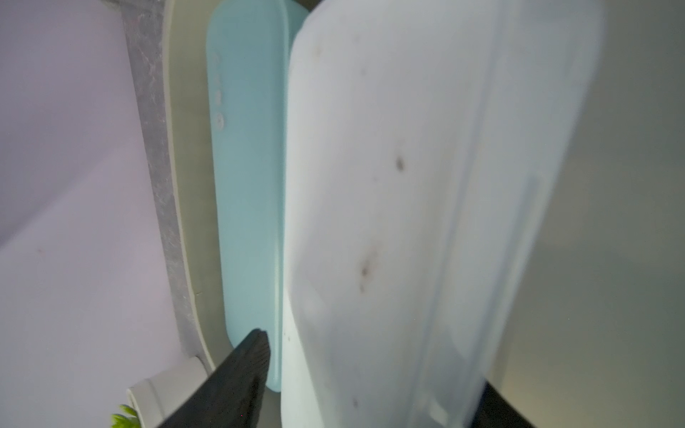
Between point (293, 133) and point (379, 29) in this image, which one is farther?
point (293, 133)

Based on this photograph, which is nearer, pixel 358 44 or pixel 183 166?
pixel 358 44

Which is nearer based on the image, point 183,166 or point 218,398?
point 218,398

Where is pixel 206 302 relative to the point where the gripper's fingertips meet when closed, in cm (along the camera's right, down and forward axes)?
(-9.2, 0.8, 6.4)

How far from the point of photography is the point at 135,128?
39.8 cm

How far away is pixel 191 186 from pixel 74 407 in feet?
1.893

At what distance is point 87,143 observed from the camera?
36.1 cm

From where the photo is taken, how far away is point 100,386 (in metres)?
0.438

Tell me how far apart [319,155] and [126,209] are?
1.631ft

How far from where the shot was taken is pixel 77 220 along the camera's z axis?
0.370 m

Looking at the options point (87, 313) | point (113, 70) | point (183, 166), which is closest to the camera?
point (183, 166)

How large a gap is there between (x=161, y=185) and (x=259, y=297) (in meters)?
0.299

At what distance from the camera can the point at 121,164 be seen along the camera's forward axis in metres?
0.395

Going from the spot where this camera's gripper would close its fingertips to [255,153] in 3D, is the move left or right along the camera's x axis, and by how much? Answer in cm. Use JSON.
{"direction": "left", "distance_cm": 4.1}

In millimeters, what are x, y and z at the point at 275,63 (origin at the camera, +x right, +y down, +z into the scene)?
(-26, -51, 91)

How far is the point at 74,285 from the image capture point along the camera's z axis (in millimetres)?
383

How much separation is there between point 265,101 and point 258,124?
0.034ft

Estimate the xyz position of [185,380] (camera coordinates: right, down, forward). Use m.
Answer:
(-0.248, 0.251, 0.375)

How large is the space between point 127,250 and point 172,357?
25.2cm

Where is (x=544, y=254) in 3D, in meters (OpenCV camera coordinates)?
(0.078, 0.017, 0.093)

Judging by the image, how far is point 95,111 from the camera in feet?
1.180

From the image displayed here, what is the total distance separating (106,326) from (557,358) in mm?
620

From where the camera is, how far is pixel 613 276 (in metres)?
0.084

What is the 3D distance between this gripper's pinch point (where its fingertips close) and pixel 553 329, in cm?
8.5

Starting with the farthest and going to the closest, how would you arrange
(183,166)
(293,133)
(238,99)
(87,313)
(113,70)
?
(87,313), (113,70), (183,166), (238,99), (293,133)

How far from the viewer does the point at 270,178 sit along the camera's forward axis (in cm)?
10.7

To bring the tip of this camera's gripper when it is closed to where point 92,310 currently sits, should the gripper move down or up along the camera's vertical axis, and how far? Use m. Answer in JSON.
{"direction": "down", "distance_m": 0.111}
